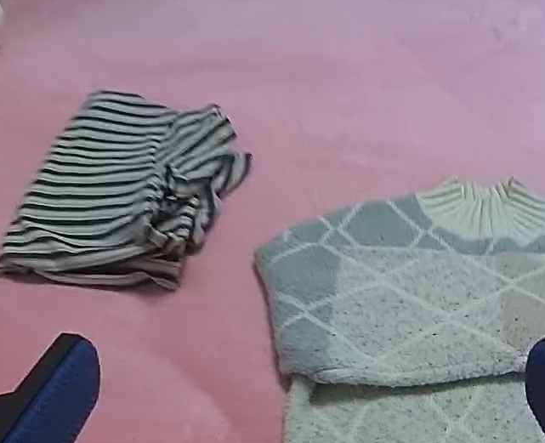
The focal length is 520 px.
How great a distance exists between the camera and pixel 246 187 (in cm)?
60.8

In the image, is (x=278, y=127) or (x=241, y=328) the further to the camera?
(x=278, y=127)

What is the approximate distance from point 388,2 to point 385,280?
996mm

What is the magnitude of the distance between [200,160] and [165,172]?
0.067 metres

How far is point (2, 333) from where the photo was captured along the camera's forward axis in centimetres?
43.3

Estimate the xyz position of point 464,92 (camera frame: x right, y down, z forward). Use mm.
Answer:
(315, -212, 805)

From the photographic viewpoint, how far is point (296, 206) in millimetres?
579

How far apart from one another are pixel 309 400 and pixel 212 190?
0.885 feet

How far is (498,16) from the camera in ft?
3.812

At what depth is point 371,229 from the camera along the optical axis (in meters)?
0.521

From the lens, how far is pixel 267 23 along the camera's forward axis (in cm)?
108.6

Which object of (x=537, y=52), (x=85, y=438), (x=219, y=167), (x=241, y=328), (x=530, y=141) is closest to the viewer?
(x=85, y=438)

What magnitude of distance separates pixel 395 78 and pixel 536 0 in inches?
32.16

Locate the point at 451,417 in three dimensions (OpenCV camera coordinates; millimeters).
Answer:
(131, 149, 358)

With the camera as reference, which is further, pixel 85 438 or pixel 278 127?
pixel 278 127

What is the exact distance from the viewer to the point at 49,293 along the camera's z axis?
477 mm

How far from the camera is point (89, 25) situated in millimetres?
1137

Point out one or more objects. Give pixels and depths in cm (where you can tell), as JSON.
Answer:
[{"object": "folded black-and-white striped garment", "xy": [132, 195]}, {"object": "pink bed", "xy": [394, 59], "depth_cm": 91.4}, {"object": "diamond-patterned knit sweater", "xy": [470, 382], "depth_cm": 38.0}]
